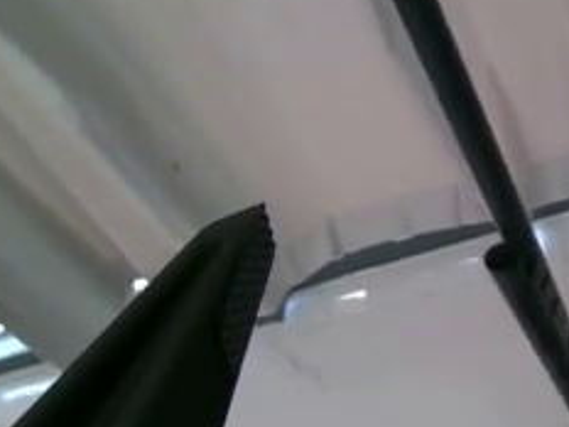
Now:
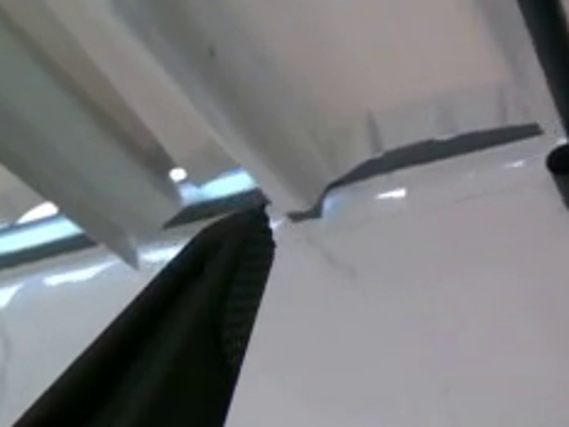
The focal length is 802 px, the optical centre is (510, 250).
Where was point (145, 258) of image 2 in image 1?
hidden
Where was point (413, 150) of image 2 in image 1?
[372, 252]
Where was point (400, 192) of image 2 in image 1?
[361, 293]
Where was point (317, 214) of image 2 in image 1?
[280, 318]
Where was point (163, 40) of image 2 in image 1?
[128, 157]
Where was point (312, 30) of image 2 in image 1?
[272, 142]
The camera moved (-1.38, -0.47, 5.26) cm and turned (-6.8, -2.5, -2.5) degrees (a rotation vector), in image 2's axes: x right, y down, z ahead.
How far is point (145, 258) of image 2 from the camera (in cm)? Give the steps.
Same point in image 1: hidden, so can't triangulate
Depth by eye ≈ 165.3 cm
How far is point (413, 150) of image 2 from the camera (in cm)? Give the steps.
Same point in image 1: (372, 252)
Lens distortion: small
Corrected for the turn = (372, 252) rotated by (6.8, 2.5, 2.5) degrees = (409, 151)
Shift in x = 409 - 413 = -4 px, too small to triangulate
Depth by eye ≈ 156.8 cm
